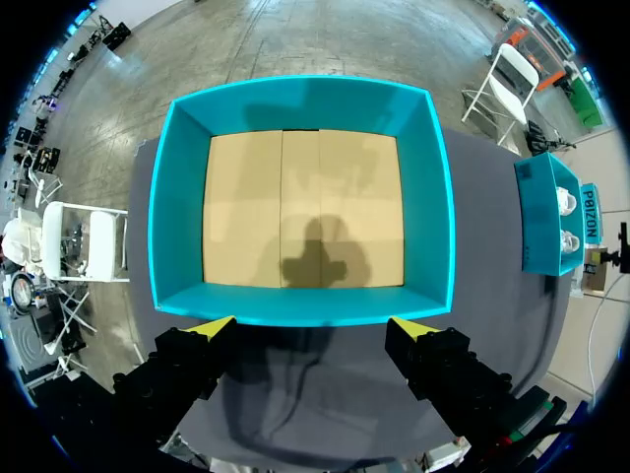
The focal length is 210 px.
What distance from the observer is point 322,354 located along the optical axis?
344 millimetres

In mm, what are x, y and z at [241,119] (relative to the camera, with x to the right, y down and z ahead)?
(-120, -203, 291)

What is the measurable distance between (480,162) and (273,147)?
1.528 feet

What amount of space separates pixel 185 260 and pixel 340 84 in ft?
1.11

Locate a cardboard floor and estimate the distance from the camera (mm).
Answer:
(305, 197), 338 mm

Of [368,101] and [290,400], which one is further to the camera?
[290,400]

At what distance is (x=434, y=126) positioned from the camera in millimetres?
204

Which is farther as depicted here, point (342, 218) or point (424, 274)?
point (342, 218)

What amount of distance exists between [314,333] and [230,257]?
0.646ft

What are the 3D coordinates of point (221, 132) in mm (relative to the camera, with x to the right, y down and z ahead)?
(-170, -203, 324)

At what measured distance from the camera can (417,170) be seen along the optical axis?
27.3cm

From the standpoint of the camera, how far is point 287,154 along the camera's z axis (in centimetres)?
33.7

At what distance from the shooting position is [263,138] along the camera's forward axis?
336 mm

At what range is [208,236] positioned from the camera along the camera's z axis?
0.34 meters

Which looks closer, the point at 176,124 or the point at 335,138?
the point at 176,124

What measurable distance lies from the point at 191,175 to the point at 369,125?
1.030 feet

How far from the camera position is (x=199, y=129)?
288 millimetres

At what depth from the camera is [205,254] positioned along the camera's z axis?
0.34m
